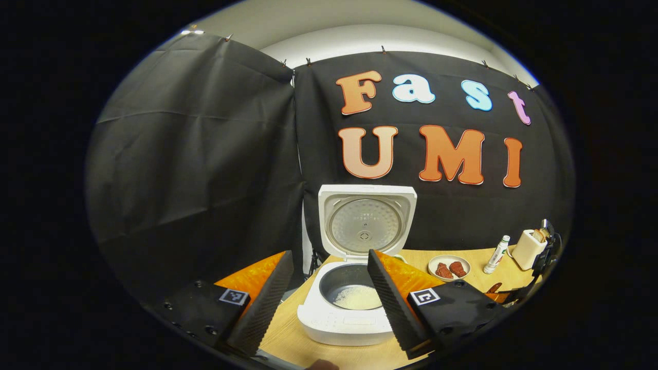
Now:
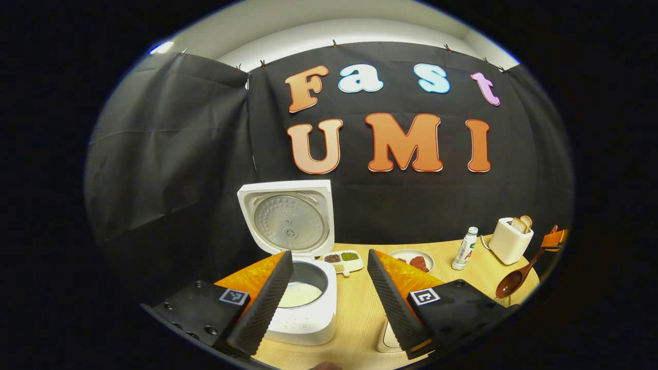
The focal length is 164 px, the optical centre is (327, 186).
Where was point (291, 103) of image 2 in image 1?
[343, 105]
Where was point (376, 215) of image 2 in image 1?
[420, 222]
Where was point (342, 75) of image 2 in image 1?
[395, 83]
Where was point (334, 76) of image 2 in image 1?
[388, 84]
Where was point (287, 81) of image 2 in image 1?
[338, 82]
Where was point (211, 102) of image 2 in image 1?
[259, 95]
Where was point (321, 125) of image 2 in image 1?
[375, 131]
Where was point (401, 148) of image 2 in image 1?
[450, 161]
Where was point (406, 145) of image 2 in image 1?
[454, 158]
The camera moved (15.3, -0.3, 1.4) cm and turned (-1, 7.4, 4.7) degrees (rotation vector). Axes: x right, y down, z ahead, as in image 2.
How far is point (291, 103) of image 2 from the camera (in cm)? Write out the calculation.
Match in image 1: (343, 105)
Lens distortion: too large to triangulate
Estimated depth ~ 84.9 cm
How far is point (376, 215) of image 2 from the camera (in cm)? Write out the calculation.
Match in image 1: (420, 222)
Lens distortion: too large to triangulate
Estimated depth ~ 78.3 cm
